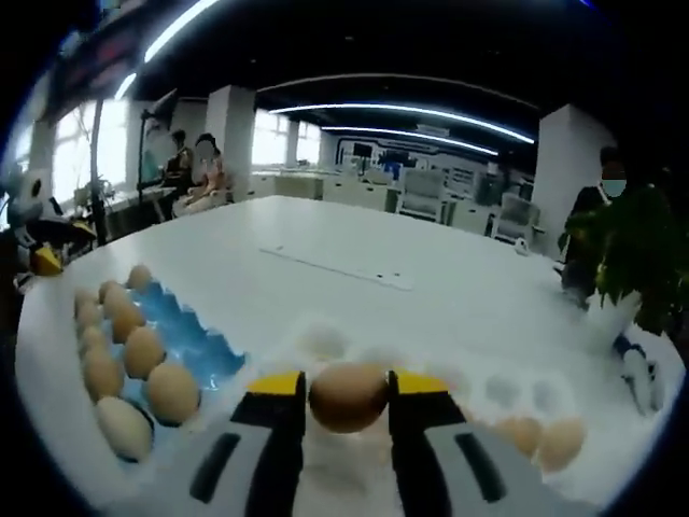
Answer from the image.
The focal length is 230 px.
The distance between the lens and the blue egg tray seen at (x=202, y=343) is 0.162m.
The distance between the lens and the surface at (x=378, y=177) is 2.571m.
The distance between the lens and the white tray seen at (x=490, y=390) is 0.166m.
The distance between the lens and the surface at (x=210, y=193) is 1.801m.
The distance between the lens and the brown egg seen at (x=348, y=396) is 0.090m.
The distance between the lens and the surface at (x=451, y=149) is 5.441m.
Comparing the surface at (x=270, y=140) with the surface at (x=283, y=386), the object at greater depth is the surface at (x=270, y=140).
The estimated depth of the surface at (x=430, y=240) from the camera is 0.595m.
